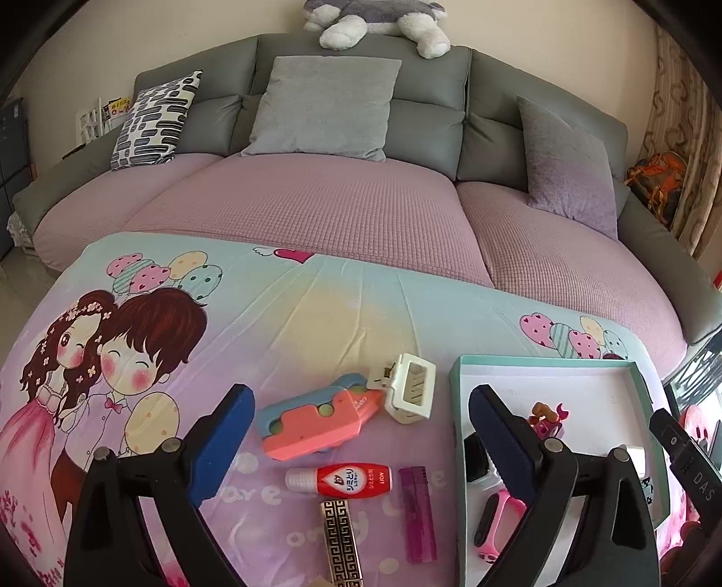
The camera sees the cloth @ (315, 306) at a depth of 29.3 centimetres.
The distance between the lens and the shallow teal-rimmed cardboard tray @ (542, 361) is 23.6 centimetres.
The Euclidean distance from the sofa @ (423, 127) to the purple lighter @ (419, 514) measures 91.7 centimetres.
